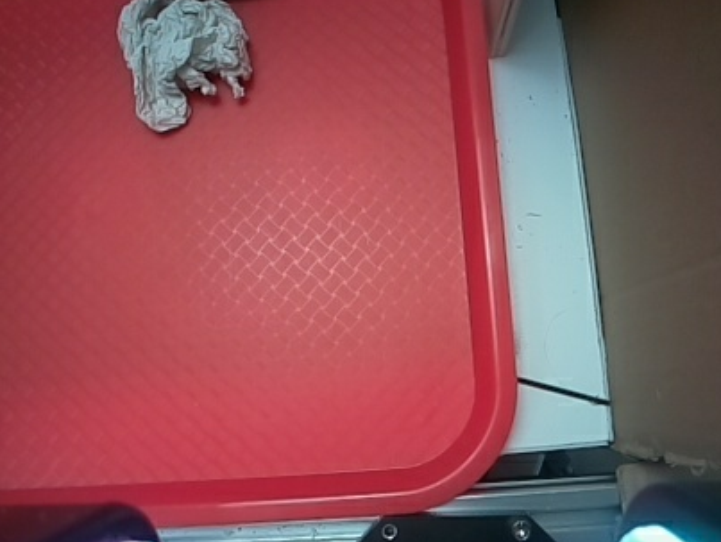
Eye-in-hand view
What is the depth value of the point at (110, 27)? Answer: 0.325 metres
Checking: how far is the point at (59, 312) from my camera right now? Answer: 0.298 metres
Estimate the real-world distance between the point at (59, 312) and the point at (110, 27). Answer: 0.156 metres
